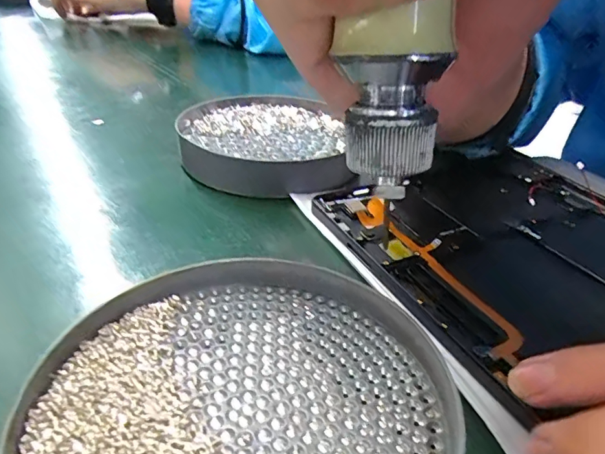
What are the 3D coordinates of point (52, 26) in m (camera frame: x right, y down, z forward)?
(-0.349, -0.279, 0.673)

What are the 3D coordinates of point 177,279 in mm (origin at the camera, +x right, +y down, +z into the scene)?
(-45, 19, 167)

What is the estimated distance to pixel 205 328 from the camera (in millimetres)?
158

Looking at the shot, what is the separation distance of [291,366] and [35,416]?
0.070 m

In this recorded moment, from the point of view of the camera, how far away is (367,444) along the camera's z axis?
12.3 centimetres

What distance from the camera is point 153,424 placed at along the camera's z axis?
4.85 inches

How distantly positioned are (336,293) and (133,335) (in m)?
0.070

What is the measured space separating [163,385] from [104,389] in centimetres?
1.6

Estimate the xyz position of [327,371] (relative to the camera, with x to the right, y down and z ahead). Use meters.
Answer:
(0.008, 0.046, 0.145)

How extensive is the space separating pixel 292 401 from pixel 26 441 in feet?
0.223

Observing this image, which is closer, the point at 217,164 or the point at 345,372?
the point at 345,372

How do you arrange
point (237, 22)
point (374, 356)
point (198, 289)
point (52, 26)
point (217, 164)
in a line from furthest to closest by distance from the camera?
1. point (52, 26)
2. point (237, 22)
3. point (217, 164)
4. point (198, 289)
5. point (374, 356)

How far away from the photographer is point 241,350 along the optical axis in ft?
0.493

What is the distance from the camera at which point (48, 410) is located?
4.88 inches

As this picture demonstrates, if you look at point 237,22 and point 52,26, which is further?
point 52,26

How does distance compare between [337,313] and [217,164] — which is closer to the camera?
[337,313]

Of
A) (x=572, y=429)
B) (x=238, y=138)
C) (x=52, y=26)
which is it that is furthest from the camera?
(x=52, y=26)

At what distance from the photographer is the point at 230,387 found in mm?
137

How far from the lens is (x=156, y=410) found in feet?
0.418

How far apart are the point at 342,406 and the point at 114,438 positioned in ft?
0.201

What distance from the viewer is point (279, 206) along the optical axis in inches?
9.82

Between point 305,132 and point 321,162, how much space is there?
6.6 centimetres

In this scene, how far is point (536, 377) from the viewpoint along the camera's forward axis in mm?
136
